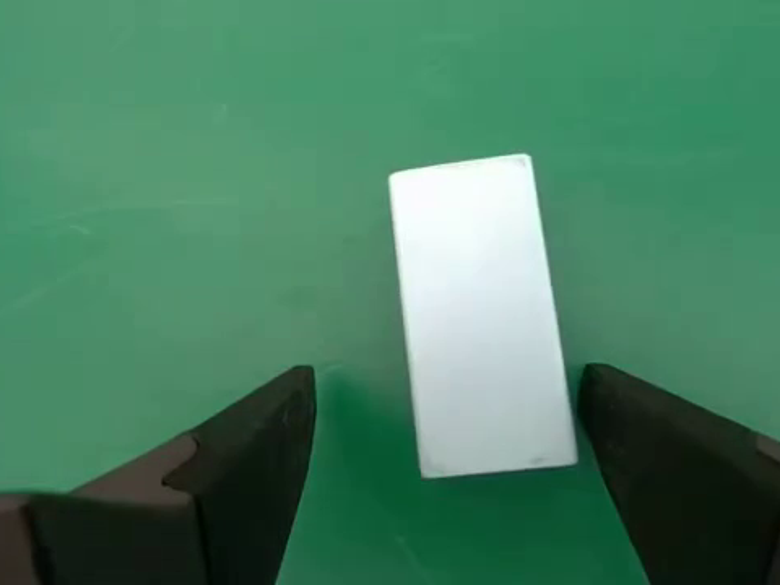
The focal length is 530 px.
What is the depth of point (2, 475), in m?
0.121
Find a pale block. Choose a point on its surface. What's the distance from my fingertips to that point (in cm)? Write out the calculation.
Where the fingertips would meet: at (448, 385), depth ≈ 10.9 cm
Pale block: at (480, 314), depth ≈ 9.0 cm
Forward = object depth - fingertip depth = 9.0 - 10.9 = -1.9 cm
Right of the fingertips ≈ 0.3 cm
Down from the fingertips ≈ -1.5 cm
Distance = √(forward² + right² + down²) = √((-1.9)² + 0.3² + (-1.5)²) = 2.4 cm
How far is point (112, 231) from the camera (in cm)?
12.6
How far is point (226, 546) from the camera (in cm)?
6.5
